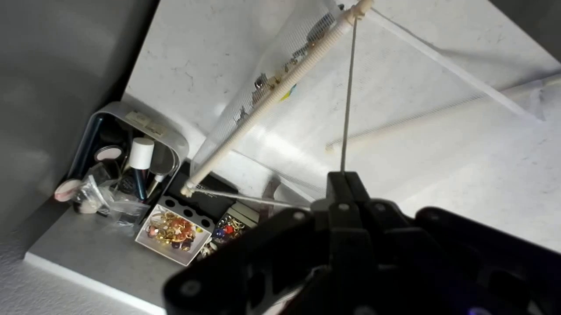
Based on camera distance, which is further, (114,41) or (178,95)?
(178,95)

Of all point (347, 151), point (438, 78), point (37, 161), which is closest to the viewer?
point (37, 161)

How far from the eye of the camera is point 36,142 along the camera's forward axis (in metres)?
0.38

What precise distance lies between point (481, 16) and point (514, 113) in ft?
0.52

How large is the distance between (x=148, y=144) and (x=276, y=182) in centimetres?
22.1

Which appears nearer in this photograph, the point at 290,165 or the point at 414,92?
the point at 414,92

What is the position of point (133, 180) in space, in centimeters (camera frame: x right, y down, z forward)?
(-25.1, 3.8, 53.9)

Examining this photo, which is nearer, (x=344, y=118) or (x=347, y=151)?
(x=344, y=118)

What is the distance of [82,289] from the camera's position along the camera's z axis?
1.643ft

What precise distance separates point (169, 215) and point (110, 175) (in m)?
0.12

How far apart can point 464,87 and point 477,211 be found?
0.24 meters

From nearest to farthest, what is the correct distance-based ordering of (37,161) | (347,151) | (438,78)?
(37,161) < (438,78) < (347,151)

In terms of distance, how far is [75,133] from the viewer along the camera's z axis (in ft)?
1.58

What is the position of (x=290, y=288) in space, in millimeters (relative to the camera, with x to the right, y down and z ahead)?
(3, 48, 117)

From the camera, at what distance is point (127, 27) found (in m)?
0.43

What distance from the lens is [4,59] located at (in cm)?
25.9

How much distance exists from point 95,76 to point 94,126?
0.10 meters

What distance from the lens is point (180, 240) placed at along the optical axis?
1.945 feet

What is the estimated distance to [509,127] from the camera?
1.611 ft

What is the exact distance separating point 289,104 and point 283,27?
0.11 meters

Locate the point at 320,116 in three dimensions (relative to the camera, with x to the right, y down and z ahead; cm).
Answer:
(5.9, -6.6, 50.9)

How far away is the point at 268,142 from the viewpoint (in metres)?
0.54

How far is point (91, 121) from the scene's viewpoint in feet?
1.63
